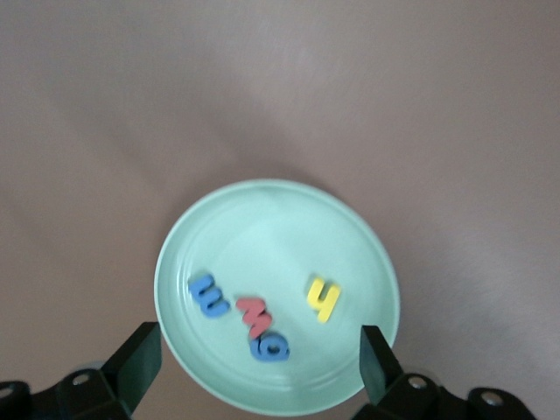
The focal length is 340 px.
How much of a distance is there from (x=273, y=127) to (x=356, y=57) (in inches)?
3.20

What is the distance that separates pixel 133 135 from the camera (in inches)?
11.51

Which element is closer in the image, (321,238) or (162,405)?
(321,238)

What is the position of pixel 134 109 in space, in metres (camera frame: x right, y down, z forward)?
(-0.127, -0.089, 0.288)

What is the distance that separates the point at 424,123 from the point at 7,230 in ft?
1.294

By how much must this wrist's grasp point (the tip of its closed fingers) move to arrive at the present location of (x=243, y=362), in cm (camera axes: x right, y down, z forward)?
(-2.5, 7.3, 14.2)

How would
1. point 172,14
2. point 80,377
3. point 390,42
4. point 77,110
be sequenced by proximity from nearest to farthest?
point 80,377 → point 390,42 → point 172,14 → point 77,110

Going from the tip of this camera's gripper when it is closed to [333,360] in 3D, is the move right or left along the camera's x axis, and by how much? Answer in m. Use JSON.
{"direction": "right", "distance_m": 0.055}

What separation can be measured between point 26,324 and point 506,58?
1.610ft

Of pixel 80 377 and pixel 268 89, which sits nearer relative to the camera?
pixel 80 377

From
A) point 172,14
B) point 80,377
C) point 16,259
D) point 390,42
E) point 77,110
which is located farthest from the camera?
point 16,259

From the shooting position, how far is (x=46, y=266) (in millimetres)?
331

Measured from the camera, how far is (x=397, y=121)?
0.257 meters

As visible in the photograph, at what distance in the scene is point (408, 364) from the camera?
11.46 inches

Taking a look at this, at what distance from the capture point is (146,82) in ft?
0.926

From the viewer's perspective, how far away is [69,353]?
1.132 ft

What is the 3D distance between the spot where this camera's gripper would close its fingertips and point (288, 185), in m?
0.122

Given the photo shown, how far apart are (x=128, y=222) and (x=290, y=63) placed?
0.198 meters

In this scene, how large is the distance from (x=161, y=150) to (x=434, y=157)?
0.223 m

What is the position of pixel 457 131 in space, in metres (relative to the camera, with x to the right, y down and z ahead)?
(0.130, -0.061, 0.252)

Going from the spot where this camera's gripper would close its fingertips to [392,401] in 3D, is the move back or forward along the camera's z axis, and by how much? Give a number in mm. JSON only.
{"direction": "back", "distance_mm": 68}

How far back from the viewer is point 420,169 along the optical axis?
26.1 cm

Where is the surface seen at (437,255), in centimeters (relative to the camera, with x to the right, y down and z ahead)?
(12.4, 3.4, 27.1)

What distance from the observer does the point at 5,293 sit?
0.344 meters

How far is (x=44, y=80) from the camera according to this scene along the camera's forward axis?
29.6 centimetres

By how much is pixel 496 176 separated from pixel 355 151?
0.349ft

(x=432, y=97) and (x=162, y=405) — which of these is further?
(x=162, y=405)
